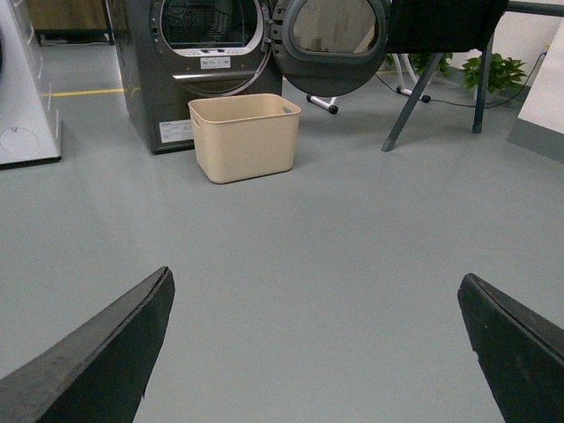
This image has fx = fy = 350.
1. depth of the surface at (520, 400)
~7.7 centimetres.
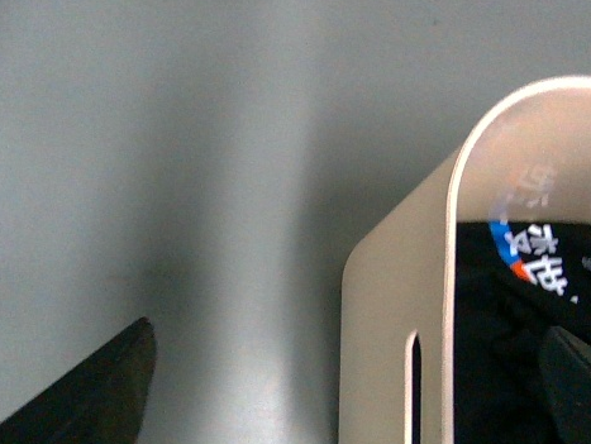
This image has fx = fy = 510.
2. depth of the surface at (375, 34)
~44.1 centimetres.
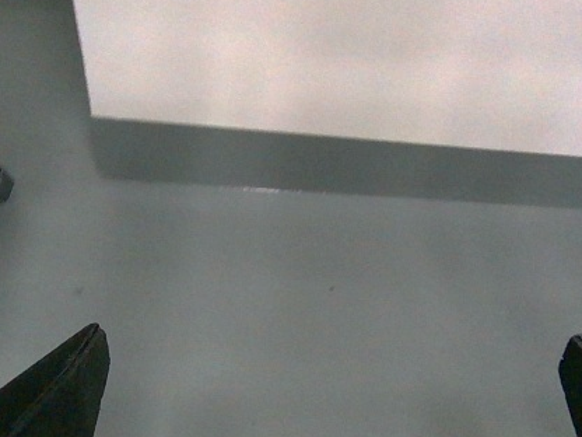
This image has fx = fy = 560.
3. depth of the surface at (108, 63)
~81.4 centimetres.
